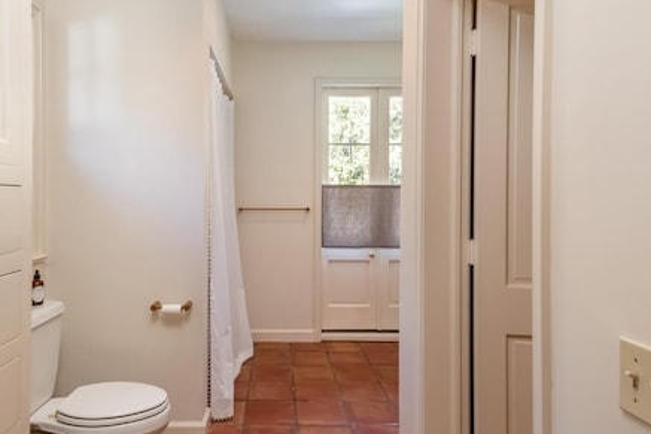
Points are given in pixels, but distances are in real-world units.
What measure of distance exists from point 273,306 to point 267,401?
113 cm

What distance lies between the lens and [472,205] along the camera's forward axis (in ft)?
5.27

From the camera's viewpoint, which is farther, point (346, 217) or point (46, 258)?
point (346, 217)

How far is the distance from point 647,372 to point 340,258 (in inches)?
128

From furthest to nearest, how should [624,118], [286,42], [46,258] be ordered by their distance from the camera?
[286,42] → [46,258] → [624,118]

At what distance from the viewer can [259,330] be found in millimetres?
3797

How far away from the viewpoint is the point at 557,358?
0.89 meters

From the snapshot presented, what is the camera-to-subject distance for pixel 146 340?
2.22 meters

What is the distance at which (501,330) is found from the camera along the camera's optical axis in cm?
160

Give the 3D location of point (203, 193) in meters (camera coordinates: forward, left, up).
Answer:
(2.27, 0.63, 0.12)

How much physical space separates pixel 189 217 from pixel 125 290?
490 millimetres

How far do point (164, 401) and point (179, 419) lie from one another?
510mm

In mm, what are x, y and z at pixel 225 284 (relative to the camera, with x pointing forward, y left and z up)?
(2611, 589, -391)

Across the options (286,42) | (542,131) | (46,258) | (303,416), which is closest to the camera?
(542,131)

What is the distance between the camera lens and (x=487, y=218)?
5.20ft

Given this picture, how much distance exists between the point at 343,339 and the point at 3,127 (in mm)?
3368

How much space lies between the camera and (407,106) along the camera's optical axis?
5.86 ft

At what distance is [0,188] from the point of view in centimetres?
91

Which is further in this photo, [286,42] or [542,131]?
[286,42]

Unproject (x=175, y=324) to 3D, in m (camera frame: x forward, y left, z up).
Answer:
(2.24, 0.77, -0.54)

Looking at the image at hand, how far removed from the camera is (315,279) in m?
3.86

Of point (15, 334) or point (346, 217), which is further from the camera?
point (346, 217)

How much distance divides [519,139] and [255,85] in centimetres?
264
